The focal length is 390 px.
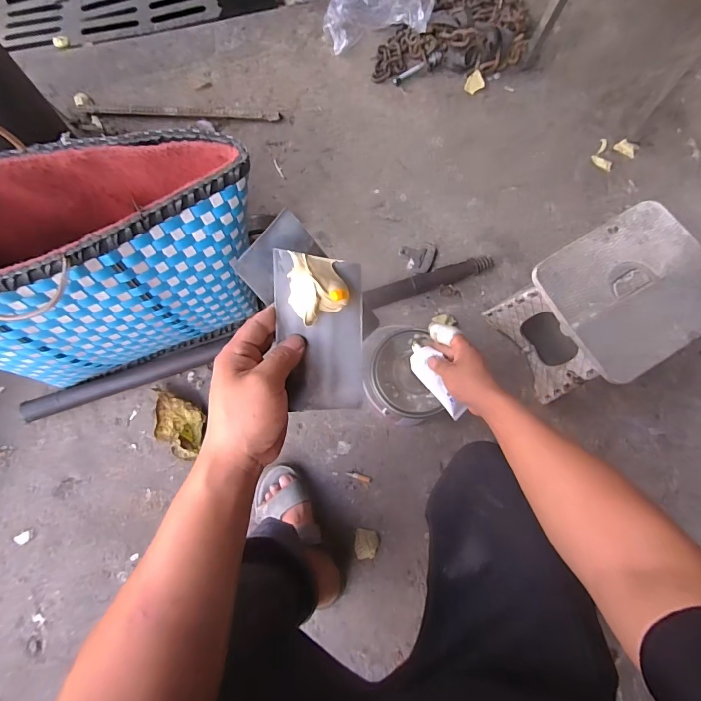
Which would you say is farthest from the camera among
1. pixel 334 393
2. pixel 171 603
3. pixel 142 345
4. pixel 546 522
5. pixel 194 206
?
pixel 142 345

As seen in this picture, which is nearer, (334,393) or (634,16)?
(334,393)

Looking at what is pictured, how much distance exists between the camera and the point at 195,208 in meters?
0.539

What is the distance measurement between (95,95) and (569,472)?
1329mm

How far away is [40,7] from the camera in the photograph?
1.139 m

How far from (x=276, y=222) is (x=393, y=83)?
87.2cm

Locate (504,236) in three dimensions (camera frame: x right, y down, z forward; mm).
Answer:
(357, -266, 885)

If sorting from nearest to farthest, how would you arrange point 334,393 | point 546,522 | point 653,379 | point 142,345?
point 334,393 < point 546,522 < point 142,345 < point 653,379

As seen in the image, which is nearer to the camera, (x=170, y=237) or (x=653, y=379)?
(x=170, y=237)

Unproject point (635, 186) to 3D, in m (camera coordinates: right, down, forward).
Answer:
(0.697, -0.402, 0.929)

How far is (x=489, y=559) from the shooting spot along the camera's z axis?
1.452 feet

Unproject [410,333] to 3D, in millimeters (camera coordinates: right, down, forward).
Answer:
(104, -31, 673)

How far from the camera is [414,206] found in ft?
2.953

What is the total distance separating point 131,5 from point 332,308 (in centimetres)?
137.5

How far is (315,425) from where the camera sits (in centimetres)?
79.7

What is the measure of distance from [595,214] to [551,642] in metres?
0.903

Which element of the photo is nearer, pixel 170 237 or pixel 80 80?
pixel 170 237

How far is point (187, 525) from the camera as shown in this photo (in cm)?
27.0

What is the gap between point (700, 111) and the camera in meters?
1.007

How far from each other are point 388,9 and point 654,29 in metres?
0.750

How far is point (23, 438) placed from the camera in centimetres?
80.2

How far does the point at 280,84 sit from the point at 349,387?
98.4 cm

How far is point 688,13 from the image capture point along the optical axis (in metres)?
1.031
